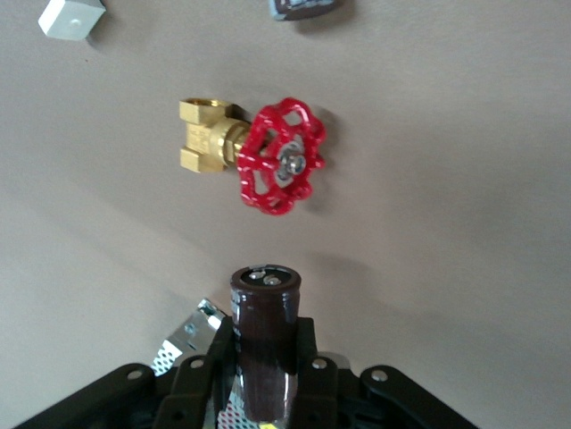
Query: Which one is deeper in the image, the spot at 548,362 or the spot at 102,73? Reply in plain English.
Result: That would be the spot at 102,73.
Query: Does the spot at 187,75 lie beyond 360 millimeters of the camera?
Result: No.
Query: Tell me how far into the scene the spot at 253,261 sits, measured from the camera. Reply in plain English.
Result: It's 216 millimeters away.
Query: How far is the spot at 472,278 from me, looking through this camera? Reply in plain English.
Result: It's about 169 millimeters away.
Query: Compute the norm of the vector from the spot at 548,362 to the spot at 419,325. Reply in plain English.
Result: Straight line: 61 millimeters.
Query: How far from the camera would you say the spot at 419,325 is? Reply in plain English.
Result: The camera is 189 millimeters from the spot at 419,325.
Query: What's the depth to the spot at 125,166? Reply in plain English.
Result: The camera is 226 millimeters from the spot at 125,166.
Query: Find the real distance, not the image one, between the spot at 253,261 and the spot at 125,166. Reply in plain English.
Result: About 105 millimeters, straight-line.
